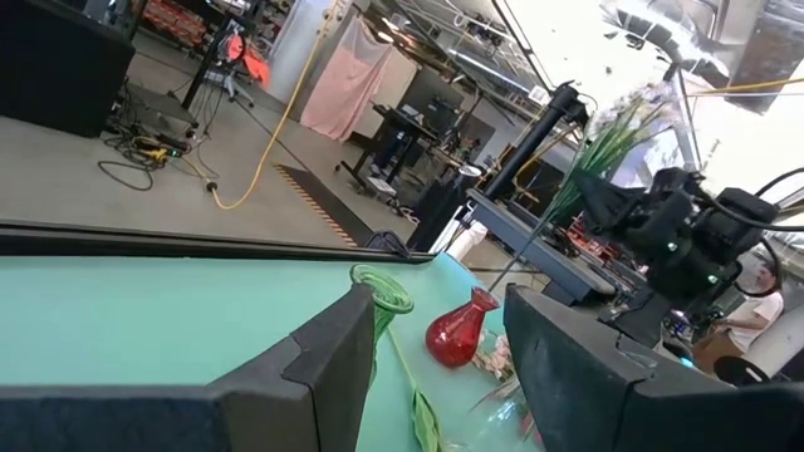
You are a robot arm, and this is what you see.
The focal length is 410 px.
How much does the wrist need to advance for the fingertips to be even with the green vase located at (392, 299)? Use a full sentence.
The approach depth from the fingertips to the green vase located at (392, 299) is about 15cm.
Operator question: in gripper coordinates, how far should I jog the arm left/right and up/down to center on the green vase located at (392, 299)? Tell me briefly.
The gripper should go 2cm to the left and 8cm down.
